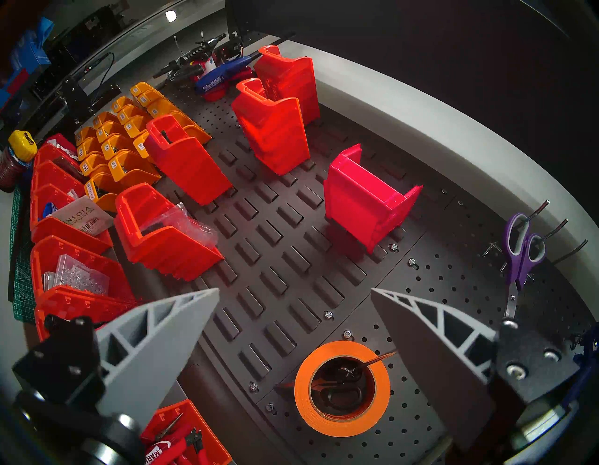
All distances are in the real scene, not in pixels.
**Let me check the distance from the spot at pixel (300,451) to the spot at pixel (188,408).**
17 centimeters

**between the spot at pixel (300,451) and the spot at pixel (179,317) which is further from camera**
The spot at pixel (300,451)

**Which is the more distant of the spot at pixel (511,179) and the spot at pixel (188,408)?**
The spot at pixel (511,179)

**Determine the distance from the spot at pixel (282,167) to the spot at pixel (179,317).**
39 centimeters

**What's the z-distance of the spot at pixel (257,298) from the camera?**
37 centimeters

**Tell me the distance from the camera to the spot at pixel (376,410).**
24 centimeters

